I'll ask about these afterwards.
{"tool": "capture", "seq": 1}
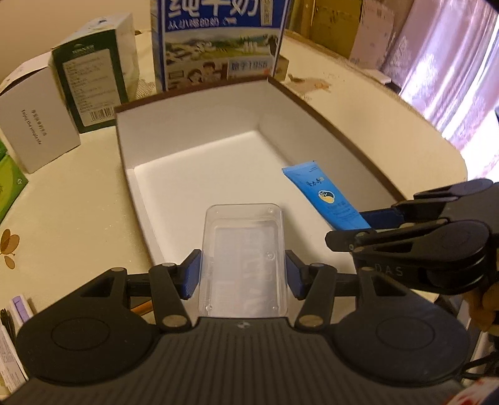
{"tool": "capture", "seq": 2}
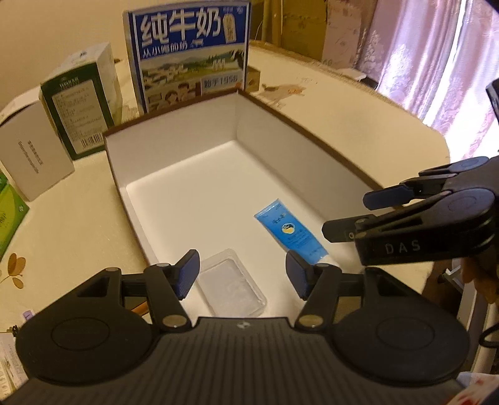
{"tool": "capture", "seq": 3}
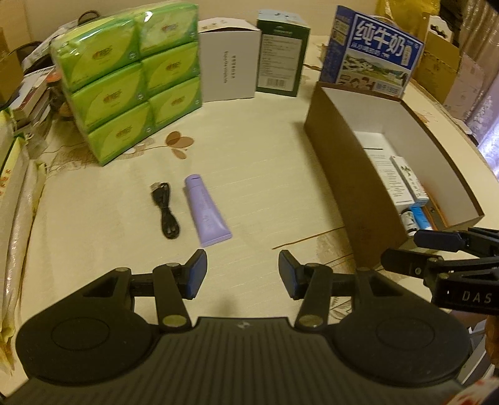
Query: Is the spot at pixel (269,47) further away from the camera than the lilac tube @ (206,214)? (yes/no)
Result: yes
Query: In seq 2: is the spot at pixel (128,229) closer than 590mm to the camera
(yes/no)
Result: yes
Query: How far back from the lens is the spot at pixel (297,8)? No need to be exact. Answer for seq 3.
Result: 905mm
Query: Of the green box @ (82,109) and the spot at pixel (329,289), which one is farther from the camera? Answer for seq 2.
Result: the green box @ (82,109)
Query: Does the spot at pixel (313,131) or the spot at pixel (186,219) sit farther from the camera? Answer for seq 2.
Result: the spot at pixel (313,131)
